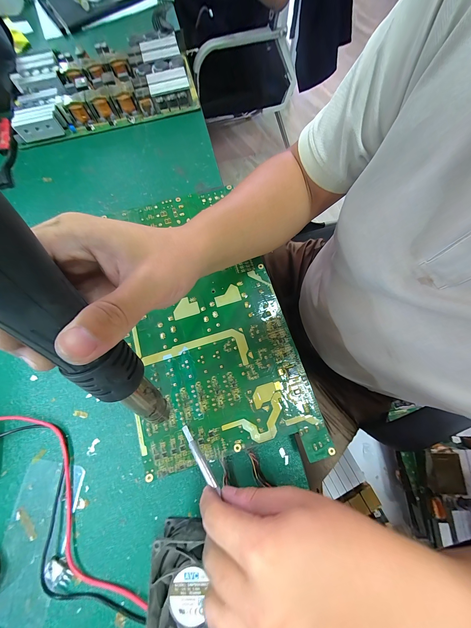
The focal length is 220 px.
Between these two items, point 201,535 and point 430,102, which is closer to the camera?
point 430,102

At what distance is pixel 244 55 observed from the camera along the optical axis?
2.562 feet

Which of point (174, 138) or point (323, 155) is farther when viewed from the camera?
point (174, 138)

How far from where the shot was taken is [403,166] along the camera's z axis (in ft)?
0.625

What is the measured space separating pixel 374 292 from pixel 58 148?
57.4 cm

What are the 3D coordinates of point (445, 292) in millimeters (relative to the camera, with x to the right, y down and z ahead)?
(183, -18, 193)

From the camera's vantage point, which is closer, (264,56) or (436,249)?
(436,249)

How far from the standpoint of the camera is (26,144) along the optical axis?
39.8 centimetres

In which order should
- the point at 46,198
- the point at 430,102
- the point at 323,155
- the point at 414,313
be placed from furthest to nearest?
the point at 46,198, the point at 323,155, the point at 414,313, the point at 430,102

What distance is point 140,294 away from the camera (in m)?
0.123

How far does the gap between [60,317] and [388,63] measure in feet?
0.976

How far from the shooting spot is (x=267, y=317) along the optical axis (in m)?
0.273

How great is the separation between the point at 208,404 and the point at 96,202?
1.224 feet

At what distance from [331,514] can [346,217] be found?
0.946 ft

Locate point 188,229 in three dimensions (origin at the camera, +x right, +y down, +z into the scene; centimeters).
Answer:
(-3.8, -6.8, 17.9)

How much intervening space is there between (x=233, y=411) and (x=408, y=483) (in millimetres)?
769

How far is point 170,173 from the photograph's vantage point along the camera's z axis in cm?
38.1

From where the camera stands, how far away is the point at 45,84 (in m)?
0.398

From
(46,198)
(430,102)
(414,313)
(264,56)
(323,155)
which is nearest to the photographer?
(430,102)

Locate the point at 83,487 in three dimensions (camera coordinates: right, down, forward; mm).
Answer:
(-179, 204, 261)

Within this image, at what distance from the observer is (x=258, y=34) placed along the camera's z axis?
29.44 inches

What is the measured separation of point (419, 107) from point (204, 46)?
902mm

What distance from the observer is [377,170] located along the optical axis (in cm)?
21.2
